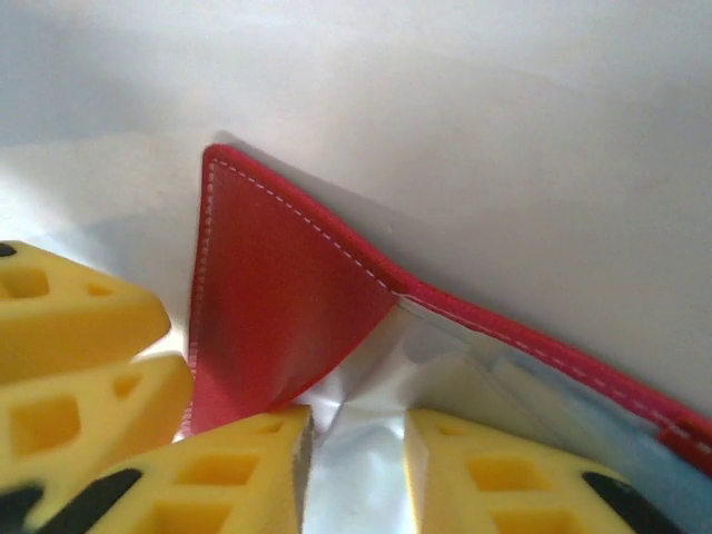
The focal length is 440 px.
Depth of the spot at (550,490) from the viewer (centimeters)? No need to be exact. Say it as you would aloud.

six centimetres

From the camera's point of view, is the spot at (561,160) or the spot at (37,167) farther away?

the spot at (37,167)

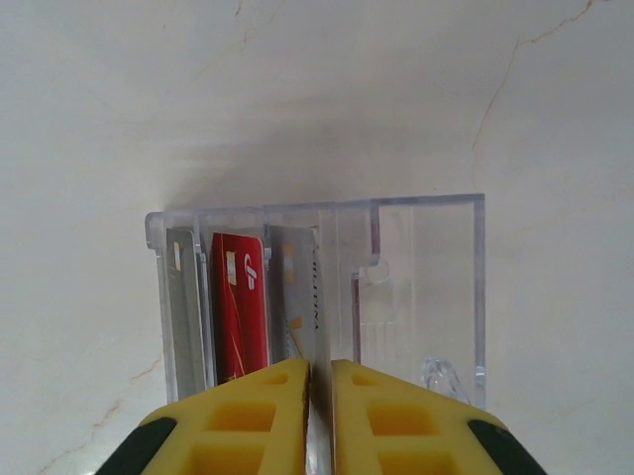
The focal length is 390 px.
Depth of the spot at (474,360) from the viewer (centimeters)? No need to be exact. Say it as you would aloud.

eighteen centimetres

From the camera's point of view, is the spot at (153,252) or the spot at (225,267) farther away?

the spot at (153,252)

